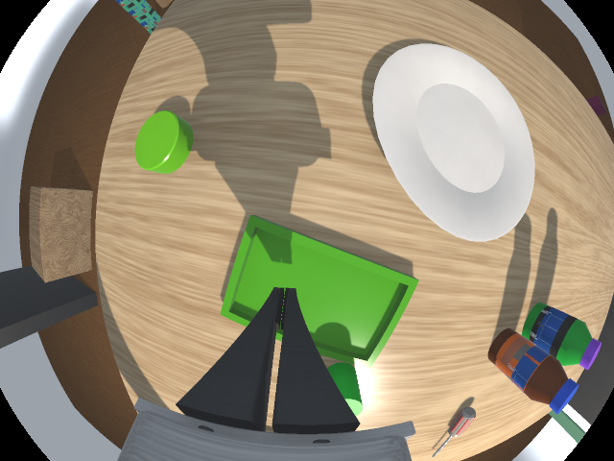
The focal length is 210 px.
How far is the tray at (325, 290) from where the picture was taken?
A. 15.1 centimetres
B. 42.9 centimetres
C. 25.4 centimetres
A
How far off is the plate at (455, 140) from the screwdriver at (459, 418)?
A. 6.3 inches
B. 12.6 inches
B
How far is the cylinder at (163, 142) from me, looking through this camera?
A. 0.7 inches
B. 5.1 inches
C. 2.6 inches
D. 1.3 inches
B
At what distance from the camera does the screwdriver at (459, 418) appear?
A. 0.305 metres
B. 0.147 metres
B
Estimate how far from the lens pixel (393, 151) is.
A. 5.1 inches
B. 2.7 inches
A
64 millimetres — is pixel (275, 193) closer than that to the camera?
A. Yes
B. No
B
